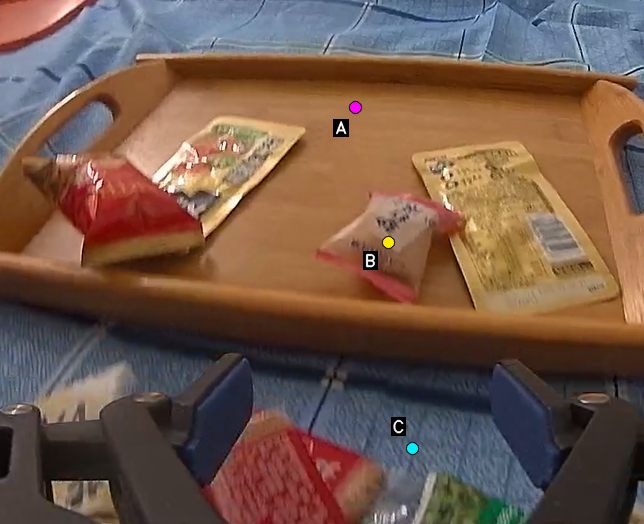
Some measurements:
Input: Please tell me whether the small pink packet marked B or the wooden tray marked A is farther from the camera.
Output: wooden tray
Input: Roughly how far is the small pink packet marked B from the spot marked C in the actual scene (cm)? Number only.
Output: 8.4
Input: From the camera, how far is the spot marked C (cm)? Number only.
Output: 20.3
